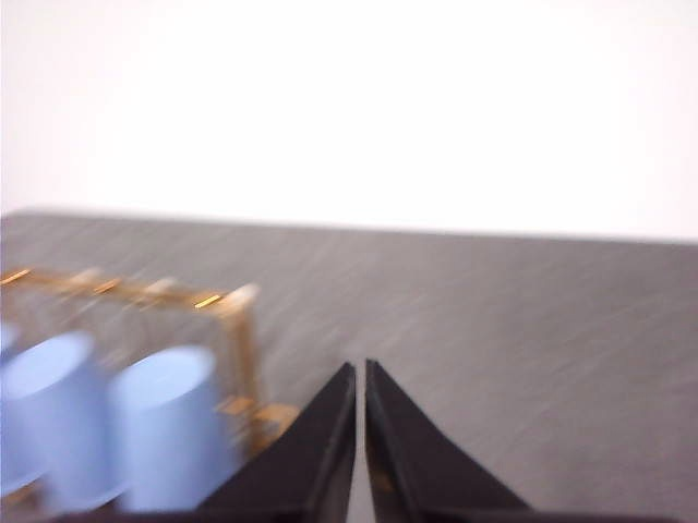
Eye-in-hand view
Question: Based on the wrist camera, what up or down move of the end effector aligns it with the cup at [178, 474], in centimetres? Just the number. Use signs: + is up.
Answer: -12.9

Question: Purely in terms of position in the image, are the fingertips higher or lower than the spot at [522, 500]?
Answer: higher

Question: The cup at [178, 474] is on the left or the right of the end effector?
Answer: left

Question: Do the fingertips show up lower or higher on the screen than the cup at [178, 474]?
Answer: higher

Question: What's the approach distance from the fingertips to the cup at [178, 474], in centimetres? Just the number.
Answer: 10.0

